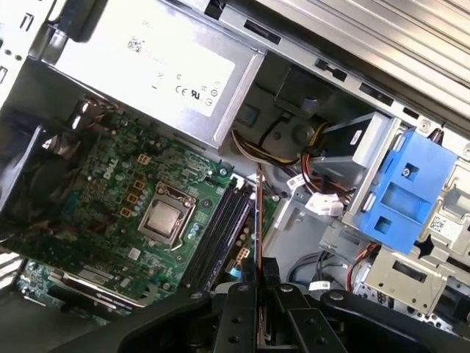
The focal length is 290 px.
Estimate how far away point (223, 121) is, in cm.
21.0
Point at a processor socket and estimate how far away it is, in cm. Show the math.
Location: (169, 212)
Edge pixels: (155, 239), (178, 190)
Span in the image = √((178 - 155)² + (239 - 190)²) = 54 px
Physical span ≈ 6.6 cm
Distance = focal length × physical span / span in the image = 290 × 6.6 / 54 = 35.4 cm
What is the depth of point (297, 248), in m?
0.382
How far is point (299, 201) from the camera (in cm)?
35.7
